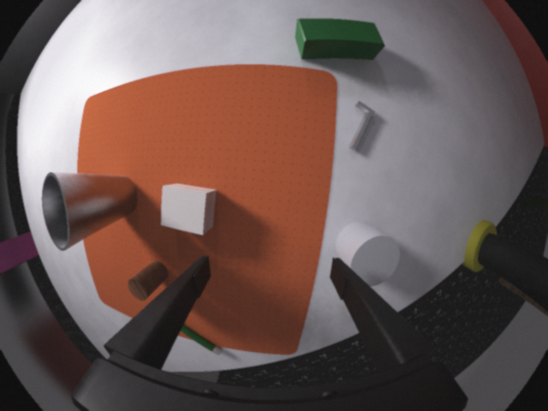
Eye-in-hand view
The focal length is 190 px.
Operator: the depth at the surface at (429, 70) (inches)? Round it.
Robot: 6in
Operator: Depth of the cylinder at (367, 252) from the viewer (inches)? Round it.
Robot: 6in
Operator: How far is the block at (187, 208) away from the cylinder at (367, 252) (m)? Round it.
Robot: 0.17m
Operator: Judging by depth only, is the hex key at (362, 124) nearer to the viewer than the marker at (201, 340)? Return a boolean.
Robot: True
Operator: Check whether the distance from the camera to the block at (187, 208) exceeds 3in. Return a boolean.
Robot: True
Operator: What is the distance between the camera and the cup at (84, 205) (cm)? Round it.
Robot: 11cm
